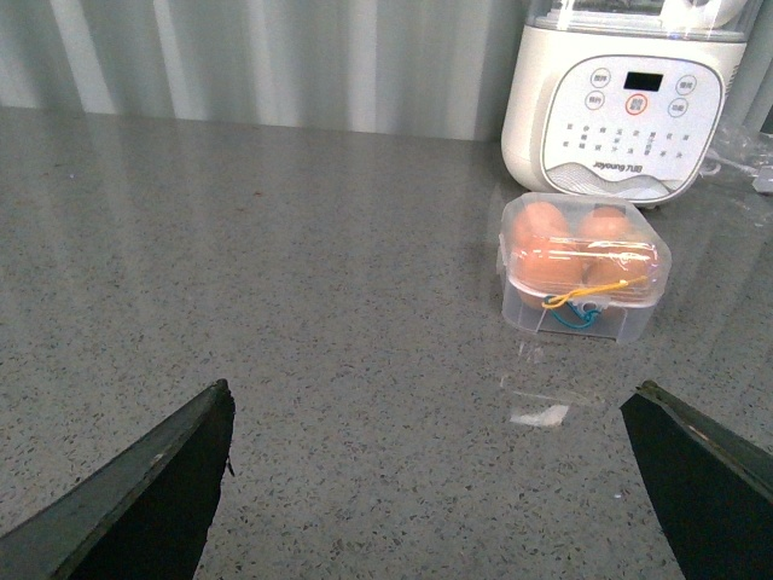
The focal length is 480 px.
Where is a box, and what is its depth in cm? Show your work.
Location: (583, 266)
Opposite edges: (499, 255), (667, 276)
Apparent span = sqrt((667 - 499)^2 + (276 - 255)^2) = 169 px
Actual span ≈ 10.6 cm
Distance from the camera = focal length * actual span / apparent span = 480 * 10.6 / 169 = 30.1 cm
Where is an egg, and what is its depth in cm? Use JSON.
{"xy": [540, 220], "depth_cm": 33.9}
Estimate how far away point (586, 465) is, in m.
0.24
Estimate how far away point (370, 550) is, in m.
0.20
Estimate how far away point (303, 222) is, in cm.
46.5
